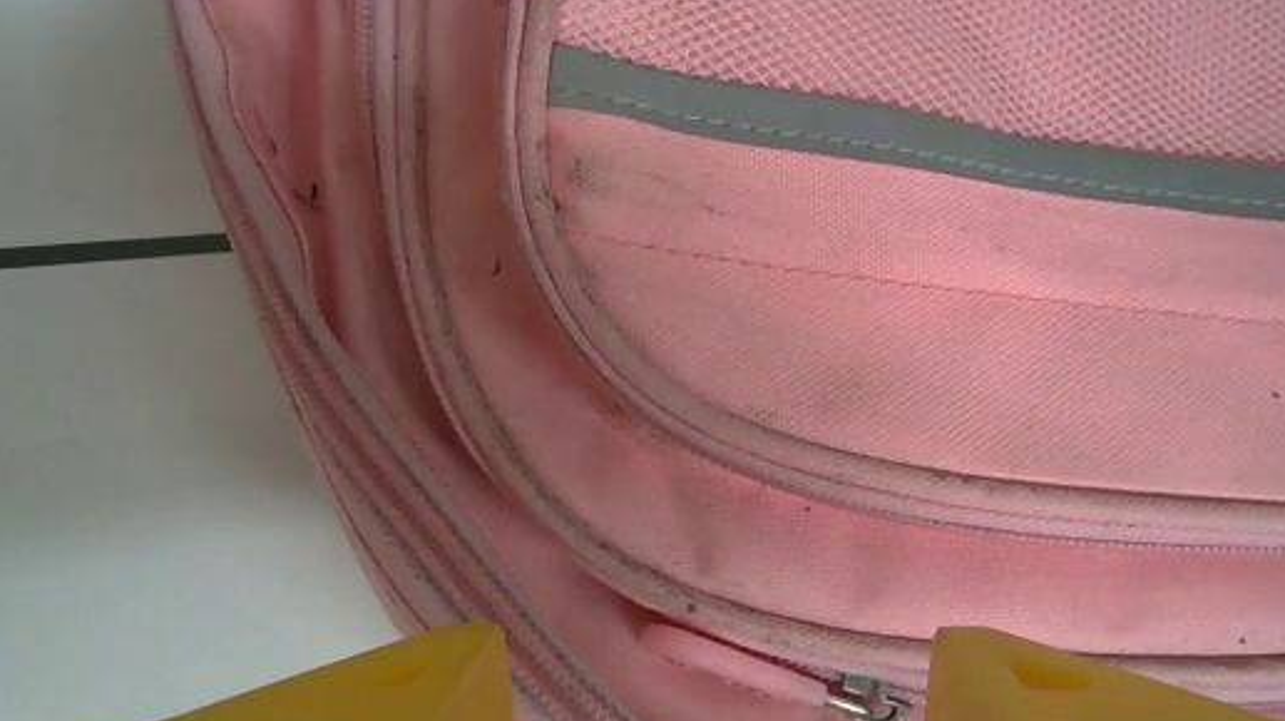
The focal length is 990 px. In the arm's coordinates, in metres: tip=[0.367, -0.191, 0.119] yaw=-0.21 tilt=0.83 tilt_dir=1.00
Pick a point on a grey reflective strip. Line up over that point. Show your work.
Grey reflective strip: pixel (746, 115)
Spot straight below the gripper: (579, 652)
Error right in the image ≈ 0.016 m
Error up in the image ≈ 0.076 m
Image right, in the arm's axes = (cos(yaw), sin(yaw)) = (cos(-0.21), sin(-0.21)) = (0.978, -0.208)
Image up, in the arm's axes = (-sin(yaw), cos(yaw)) = (0.208, 0.978)
Move = error right × image right + error up × image up = 0.016 × (0.978, -0.208) + 0.076 × (0.208, 0.978) = (0.031, 0.071) m
New position = tip + move = (0.367, -0.191) + (0.031, 0.071) = (0.398, -0.120) m
Length of the move = √(0.031² + 0.071²) = 0.077 m
Lined up to begin with (within 0.02 m)? 0.077 ≥ 0.02, so no
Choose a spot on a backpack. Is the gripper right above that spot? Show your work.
Backpack: pixel (846, 185)
Spot straight below the gripper: (579, 652)
Error right in the image ≈ 0.033 m
Error up in the image ≈ 0.067 m
Image right, in the arm's axes = (cos(yaw), sin(yaw)) = (cos(-0.21), sin(-0.21)) = (0.978, -0.208)
Image up, in the arm's axes = (-sin(yaw), cos(yaw)) = (0.208, 0.978)
Move = error right × image right + error up × image up = 0.033 × (0.978, -0.208) + 0.067 × (0.208, 0.978) = (0.046, 0.059) m
New position = tip + move = (0.367, -0.191) + (0.046, 0.059) = (0.413, -0.132) m
Length of the move = √(0.046² + 0.059²) = 0.075 m
Lined up (within 0.02 m)? 0.075 ≥ 0.02, so no
